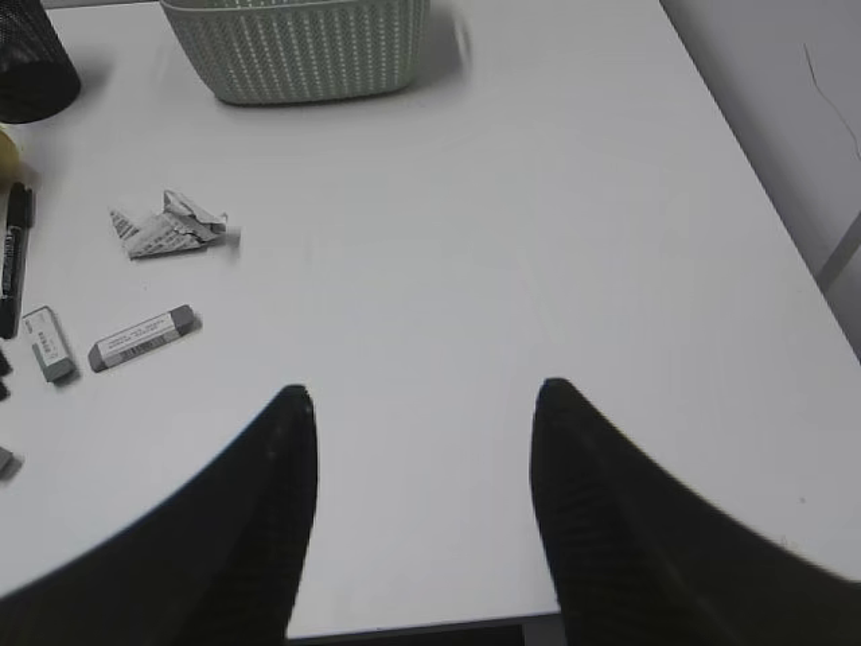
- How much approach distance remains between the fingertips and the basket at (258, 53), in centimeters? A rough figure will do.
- 42 cm
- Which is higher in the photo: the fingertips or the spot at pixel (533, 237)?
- the spot at pixel (533, 237)
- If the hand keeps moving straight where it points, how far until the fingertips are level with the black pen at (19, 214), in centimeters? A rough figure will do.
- 35 cm
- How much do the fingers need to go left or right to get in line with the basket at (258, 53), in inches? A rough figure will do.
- 5 in left
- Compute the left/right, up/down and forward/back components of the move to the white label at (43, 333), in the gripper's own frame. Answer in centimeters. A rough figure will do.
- 22 cm left, 11 cm down, 26 cm forward
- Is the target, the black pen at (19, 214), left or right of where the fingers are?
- left
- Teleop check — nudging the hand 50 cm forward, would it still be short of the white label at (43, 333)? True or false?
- false
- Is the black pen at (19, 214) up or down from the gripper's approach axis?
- down
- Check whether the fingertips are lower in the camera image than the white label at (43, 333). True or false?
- true
